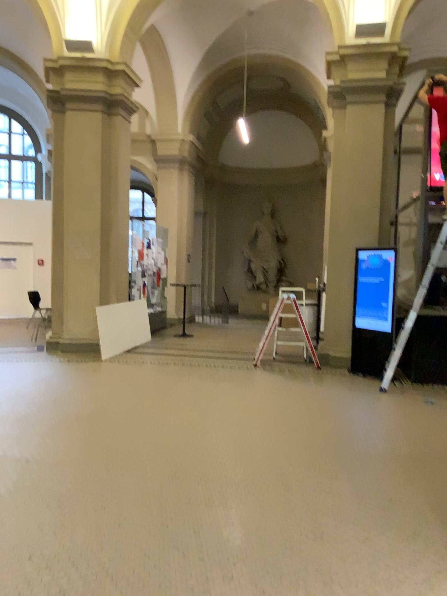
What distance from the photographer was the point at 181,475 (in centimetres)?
349

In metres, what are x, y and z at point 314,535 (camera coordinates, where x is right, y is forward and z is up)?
(0.50, 2.76, -1.33)

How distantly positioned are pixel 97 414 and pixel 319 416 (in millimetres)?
2165

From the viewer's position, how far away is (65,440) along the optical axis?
4.07 m

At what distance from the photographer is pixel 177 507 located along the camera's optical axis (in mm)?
3025

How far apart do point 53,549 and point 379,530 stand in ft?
5.87

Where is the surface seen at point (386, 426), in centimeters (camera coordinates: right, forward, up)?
(154, 469, -123)

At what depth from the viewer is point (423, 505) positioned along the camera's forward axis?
3.16 m

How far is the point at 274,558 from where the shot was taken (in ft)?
8.32

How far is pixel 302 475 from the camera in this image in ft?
11.7

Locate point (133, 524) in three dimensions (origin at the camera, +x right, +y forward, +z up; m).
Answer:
(-0.52, 2.82, -1.30)

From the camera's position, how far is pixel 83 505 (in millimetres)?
3018

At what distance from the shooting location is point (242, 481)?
341 cm

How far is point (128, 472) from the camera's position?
3500 millimetres
